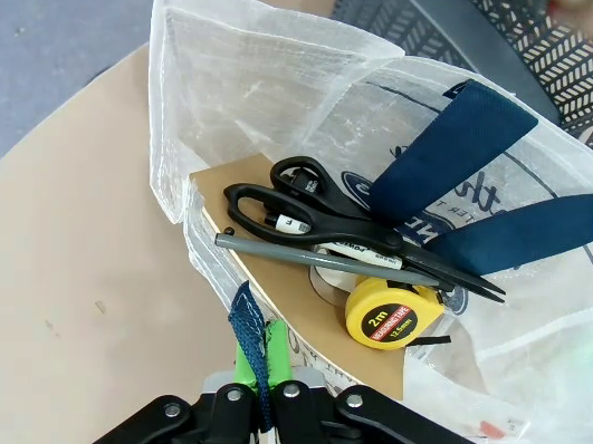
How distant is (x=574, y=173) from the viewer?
0.162 metres

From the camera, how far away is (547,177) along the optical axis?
0.173m

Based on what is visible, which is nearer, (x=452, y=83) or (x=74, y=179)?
(x=452, y=83)

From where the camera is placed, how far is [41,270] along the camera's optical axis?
327 mm

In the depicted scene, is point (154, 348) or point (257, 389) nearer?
point (257, 389)

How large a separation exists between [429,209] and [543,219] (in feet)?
0.244

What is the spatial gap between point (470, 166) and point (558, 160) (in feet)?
0.152

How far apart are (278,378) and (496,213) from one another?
0.163 metres

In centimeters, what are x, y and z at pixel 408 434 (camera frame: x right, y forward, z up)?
(2.7, 8.5, -5.0)

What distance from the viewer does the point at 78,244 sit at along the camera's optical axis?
0.337m

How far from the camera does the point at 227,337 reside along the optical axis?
0.348 m

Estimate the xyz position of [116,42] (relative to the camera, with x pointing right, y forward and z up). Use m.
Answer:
(-0.638, 1.261, 0.652)

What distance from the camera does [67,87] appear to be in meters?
1.218

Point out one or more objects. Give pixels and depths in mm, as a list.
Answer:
- yellow tape measure (394, 315): 247 mm
- grey pen (316, 254): 233 mm

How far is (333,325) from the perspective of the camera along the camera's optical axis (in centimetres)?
25.4

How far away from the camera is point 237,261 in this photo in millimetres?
227

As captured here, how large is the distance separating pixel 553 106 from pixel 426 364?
1.338 feet

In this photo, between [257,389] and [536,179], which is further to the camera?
[536,179]
